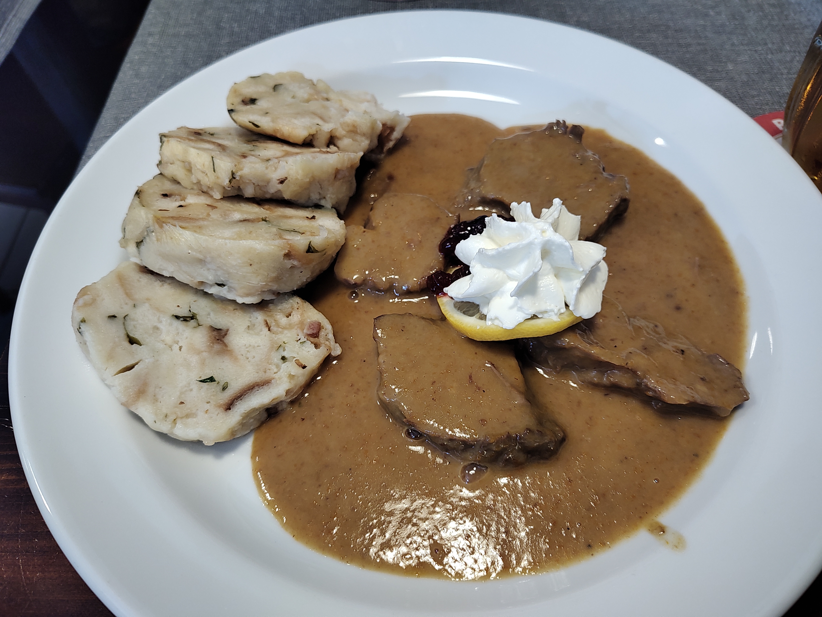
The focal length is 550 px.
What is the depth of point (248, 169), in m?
0.21
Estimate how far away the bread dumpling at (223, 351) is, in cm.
18.3
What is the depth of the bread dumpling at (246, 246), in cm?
20.4
